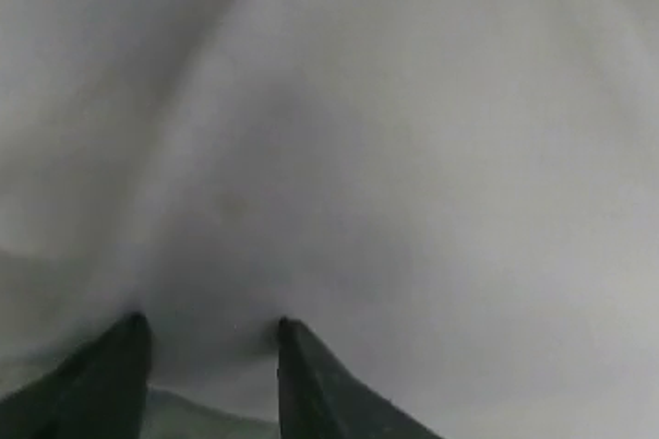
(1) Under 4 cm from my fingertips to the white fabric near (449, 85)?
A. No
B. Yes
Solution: A.
